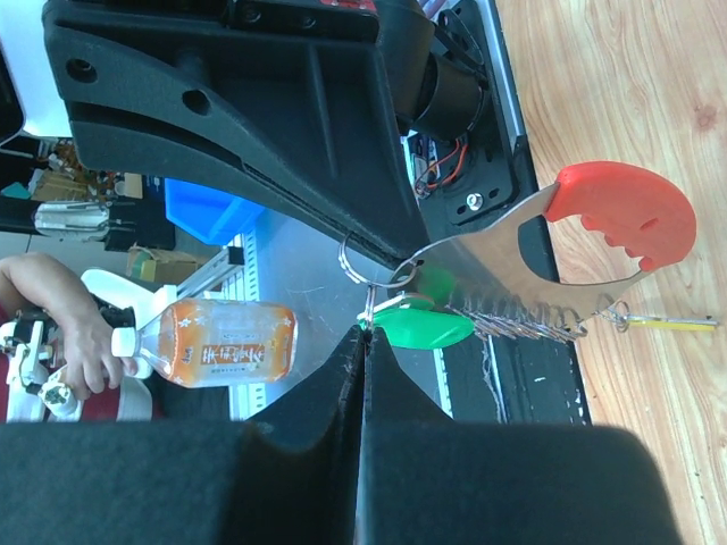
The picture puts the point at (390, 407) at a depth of 3 in.
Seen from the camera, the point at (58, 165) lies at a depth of 176 in.
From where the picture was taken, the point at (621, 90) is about 13 in away.
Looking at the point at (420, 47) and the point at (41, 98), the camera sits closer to the point at (41, 98).
